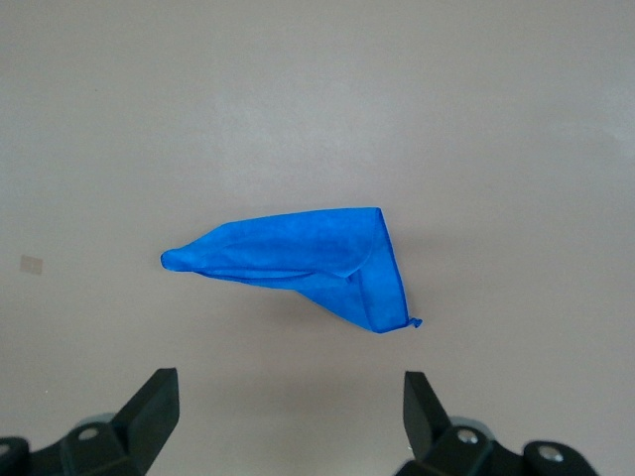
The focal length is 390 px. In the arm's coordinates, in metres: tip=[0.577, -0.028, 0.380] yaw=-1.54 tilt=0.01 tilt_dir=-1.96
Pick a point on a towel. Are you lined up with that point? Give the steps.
Towel: pixel (308, 268)
Where the gripper would land: (306, 249)
Error right in the image: about 0.002 m
Error up in the image: about -0.025 m
Image right, in the arm's axes = (cos(yaw), sin(yaw)) = (cos(-1.54), sin(-1.54)) = (0.031, -1.000)
Image up, in the arm's axes = (-sin(yaw), cos(yaw)) = (1.000, 0.031)
Move = error right * image right + error up * image up = 0.002 * (0.031, -1.000) + (-0.025) * (1.000, 0.031) = (-0.025, -0.003) m
New position = tip + move = (0.577, -0.028) + (-0.025, -0.003) = (0.552, -0.031) m
Length of the move = sqrt((-0.025)^2 + (-0.003)^2) = 0.025 m
Lined up (within 0.02 m)? 0.025 >= 0.02, so no
